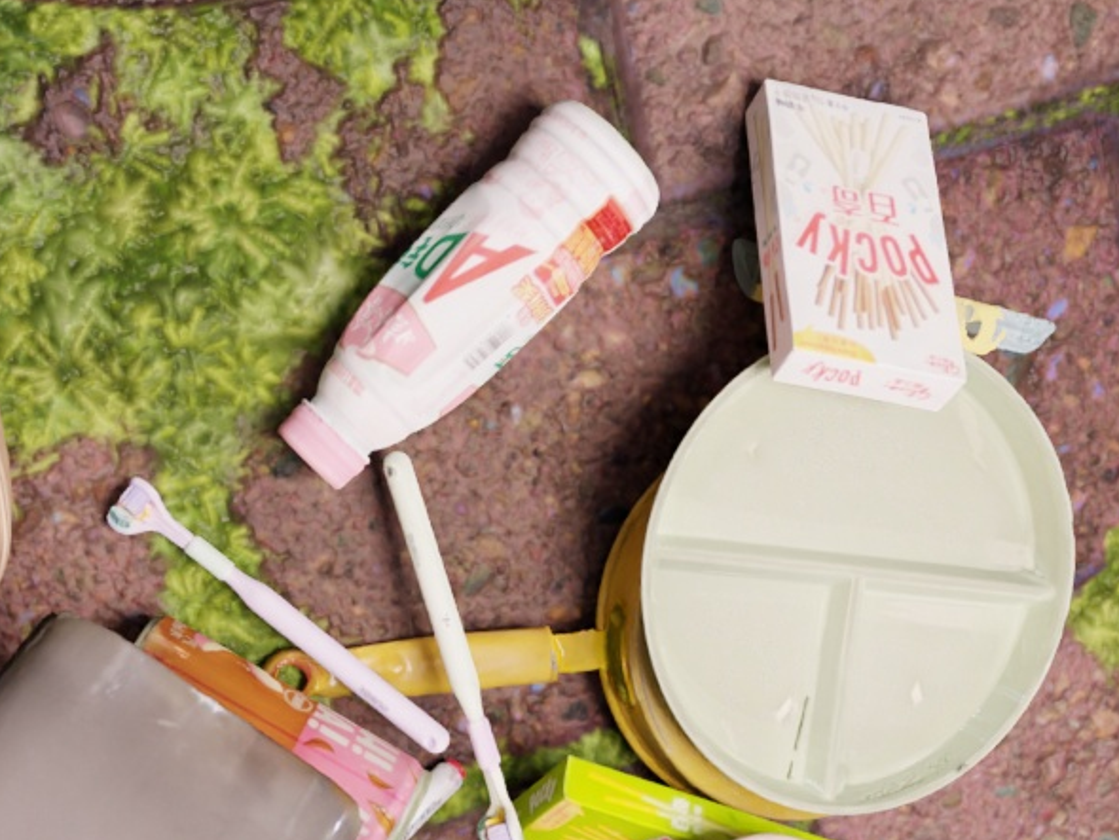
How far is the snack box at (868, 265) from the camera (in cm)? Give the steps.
Opposite edges: (839, 93), (868, 398)
Real size: about 13.9 cm
Apparent size = sqrt((868 - 839)^2 + (398 - 93)^2) = 306 px
Focal length: about 1740 px
Depth = focal length * real size / apparent size = 1740 * 13.9 / 306 = 79.0 cm
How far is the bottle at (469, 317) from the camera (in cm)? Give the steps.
Opposite edges: (626, 137), (305, 462)
Real size: about 20.5 cm
Apparent size = sqrt((626 - 305)^2 + (462 - 137)^2) = 457 px
Depth = focal length * real size / apparent size = 1740 * 20.5 / 457 = 78.1 cm
